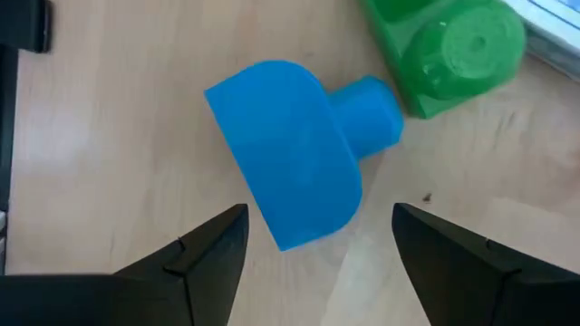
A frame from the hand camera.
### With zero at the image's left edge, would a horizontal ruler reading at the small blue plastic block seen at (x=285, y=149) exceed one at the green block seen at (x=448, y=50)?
no

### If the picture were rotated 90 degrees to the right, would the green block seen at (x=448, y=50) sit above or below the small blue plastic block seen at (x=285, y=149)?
below

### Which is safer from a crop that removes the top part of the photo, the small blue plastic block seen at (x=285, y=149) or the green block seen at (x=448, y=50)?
the small blue plastic block

